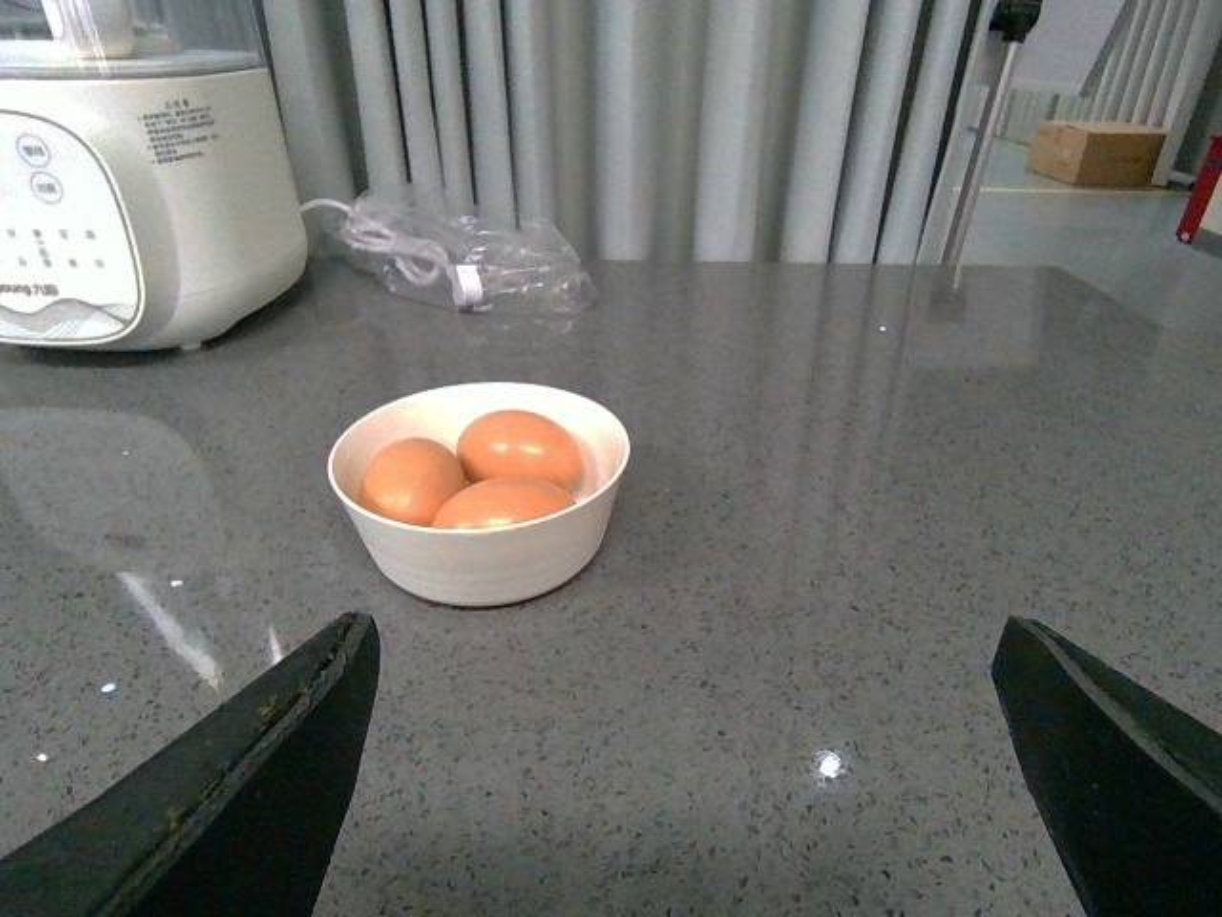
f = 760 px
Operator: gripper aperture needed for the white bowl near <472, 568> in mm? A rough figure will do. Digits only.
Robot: 107
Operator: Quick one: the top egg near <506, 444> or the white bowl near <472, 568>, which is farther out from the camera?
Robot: top egg
